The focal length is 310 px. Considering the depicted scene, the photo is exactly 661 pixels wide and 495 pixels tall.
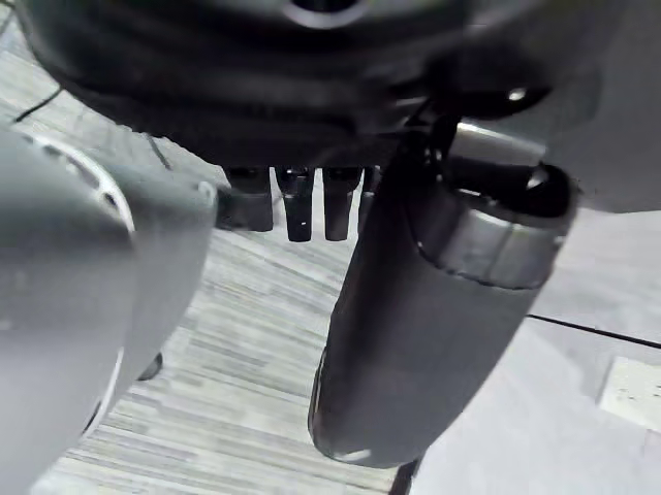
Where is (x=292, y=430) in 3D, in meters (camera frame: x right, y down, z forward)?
(-0.114, 0.373, 0.696)

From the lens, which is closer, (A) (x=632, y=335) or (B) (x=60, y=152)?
(B) (x=60, y=152)

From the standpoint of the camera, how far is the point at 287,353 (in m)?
0.679

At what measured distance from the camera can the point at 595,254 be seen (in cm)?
58.1

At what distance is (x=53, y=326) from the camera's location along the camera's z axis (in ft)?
0.397

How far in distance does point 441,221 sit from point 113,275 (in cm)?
16.3

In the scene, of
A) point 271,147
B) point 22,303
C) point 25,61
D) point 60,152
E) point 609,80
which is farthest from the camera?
point 25,61

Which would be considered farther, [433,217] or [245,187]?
[245,187]

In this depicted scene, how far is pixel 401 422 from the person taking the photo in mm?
75

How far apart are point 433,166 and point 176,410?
0.736 m

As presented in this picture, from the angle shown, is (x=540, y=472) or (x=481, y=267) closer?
(x=481, y=267)

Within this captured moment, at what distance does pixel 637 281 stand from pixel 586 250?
11.3cm

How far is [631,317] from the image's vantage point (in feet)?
1.599

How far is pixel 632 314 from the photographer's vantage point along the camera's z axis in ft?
1.601

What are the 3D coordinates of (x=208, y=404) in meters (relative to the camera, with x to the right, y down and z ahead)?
(-0.275, 0.290, 0.639)

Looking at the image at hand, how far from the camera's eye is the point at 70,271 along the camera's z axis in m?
0.127

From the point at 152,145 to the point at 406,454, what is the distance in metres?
0.659

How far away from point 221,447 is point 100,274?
65.1 cm

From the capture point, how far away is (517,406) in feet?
1.963

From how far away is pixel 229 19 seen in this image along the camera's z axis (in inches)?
1.53

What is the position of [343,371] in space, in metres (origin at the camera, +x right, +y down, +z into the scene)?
(0.000, 0.023, 0.065)

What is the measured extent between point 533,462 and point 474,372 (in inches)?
25.17

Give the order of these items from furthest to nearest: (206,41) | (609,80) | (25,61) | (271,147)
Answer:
(25,61) → (609,80) → (271,147) → (206,41)
